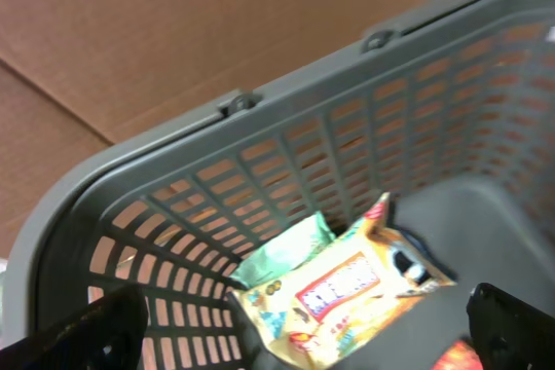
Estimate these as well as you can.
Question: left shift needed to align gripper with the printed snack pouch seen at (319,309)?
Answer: No

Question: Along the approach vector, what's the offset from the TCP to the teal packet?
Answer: Approximately 227 mm

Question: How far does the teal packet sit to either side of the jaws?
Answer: 7 mm left

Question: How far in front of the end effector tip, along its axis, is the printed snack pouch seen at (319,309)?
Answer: Approximately 186 mm

